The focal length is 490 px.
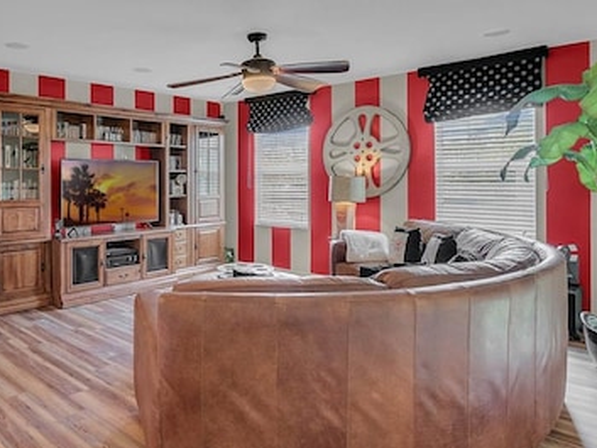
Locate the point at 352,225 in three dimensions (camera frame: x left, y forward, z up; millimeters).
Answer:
(-604, 6224, -7)

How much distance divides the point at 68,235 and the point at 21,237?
0.49 meters

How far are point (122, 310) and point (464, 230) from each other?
335 cm

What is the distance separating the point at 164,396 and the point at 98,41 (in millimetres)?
3322

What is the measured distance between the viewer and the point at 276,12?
3.53 m

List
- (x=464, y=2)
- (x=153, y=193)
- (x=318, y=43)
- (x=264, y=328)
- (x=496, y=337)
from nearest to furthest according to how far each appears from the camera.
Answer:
1. (x=264, y=328)
2. (x=496, y=337)
3. (x=464, y=2)
4. (x=318, y=43)
5. (x=153, y=193)

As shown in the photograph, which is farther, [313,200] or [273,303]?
[313,200]

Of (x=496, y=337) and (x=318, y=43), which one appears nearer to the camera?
(x=496, y=337)

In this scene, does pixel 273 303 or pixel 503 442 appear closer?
pixel 273 303

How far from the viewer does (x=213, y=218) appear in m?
6.98

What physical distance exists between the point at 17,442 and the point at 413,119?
16.1ft

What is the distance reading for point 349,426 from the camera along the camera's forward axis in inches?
77.1

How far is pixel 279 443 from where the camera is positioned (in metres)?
1.89

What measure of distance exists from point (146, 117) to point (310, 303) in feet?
15.6

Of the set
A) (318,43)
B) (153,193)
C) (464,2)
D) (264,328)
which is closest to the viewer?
(264,328)

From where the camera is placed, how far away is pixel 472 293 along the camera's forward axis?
214 centimetres

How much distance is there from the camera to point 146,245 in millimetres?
5844

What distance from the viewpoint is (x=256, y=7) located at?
11.2 feet

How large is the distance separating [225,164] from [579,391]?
5.11 meters

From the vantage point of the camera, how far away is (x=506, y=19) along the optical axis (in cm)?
404

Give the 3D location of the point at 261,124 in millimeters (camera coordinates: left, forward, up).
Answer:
(558, 6892, 1415)

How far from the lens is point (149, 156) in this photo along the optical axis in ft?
20.8

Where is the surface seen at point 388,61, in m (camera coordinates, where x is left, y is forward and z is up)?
(-0.88, 5.23, 1.68)
